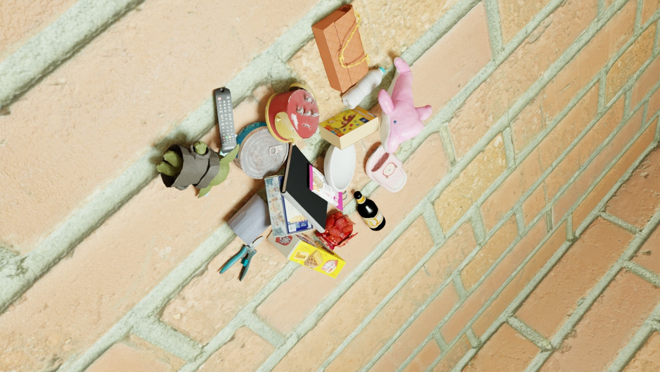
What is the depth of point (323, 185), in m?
1.272
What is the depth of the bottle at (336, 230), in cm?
139.4
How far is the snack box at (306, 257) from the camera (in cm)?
133.9
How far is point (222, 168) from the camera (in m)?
1.075
